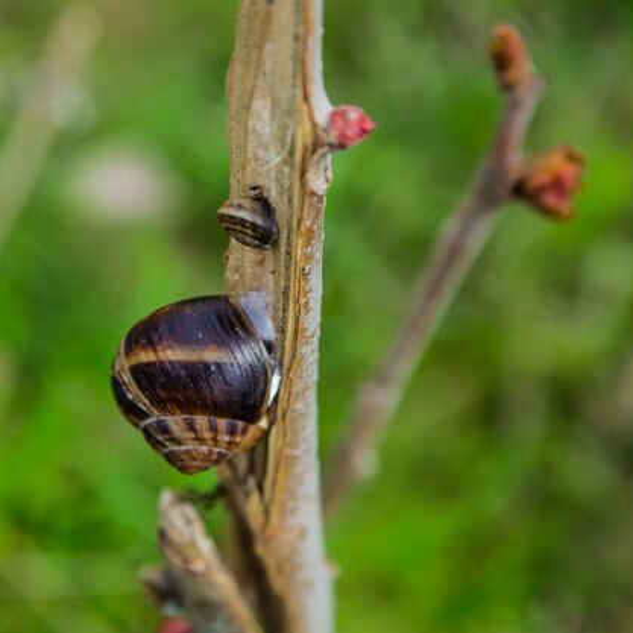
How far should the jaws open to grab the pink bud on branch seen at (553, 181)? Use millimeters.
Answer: I'd say 14 mm.
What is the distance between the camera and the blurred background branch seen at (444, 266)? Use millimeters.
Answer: 305 mm from the camera.
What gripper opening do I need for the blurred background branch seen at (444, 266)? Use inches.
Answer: I'd put it at 0.3 in.
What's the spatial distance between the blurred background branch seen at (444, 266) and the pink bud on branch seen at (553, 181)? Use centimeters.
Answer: roughly 2.9 cm
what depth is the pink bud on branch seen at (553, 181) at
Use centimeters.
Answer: Estimated at 29.2 cm.
